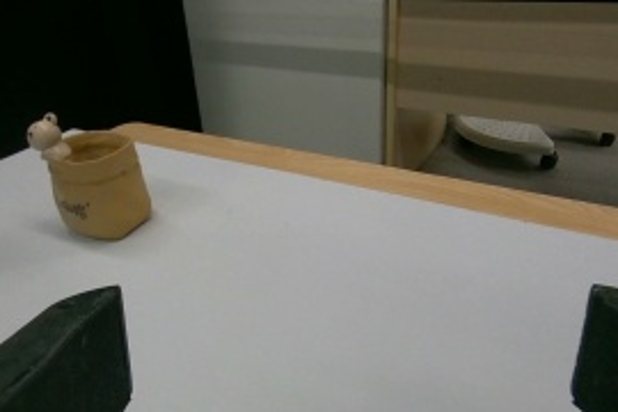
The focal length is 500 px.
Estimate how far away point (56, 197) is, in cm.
43.6
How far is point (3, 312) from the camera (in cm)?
37.1
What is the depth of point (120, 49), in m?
1.485
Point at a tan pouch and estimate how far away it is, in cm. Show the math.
Pixel: (101, 200)
Edges: (82, 133), (114, 238)
Apparent size = √((114 − 82)² + (238 − 133)²) = 110 px
Physical size ≈ 10.1 cm
Distance from the camera = focal length × physical size ÷ apparent size = 500 × 10.1 ÷ 110 = 45.9 cm
